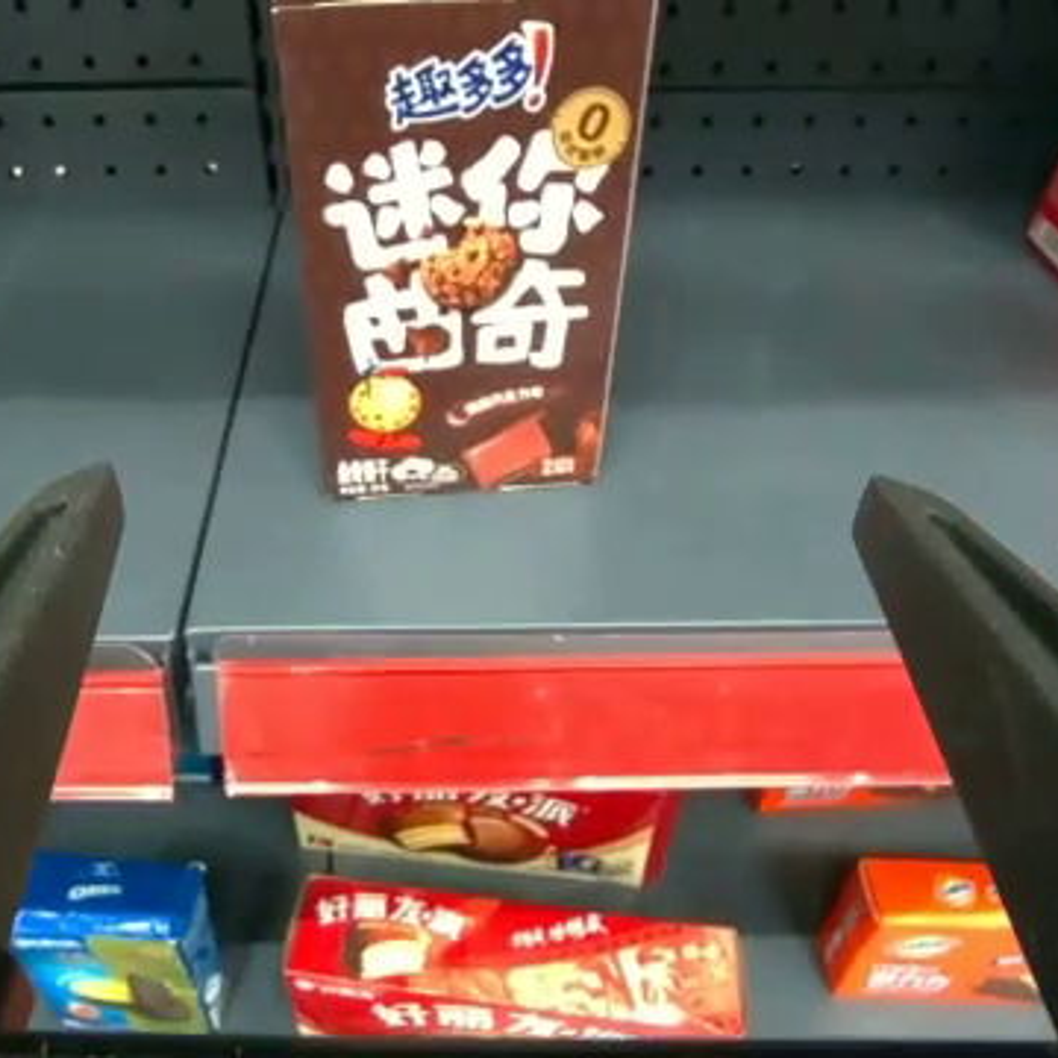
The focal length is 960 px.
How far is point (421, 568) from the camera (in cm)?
28.4
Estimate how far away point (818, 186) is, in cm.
46.1
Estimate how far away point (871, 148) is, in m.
0.450
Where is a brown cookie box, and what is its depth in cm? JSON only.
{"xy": [456, 251], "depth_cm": 25.1}
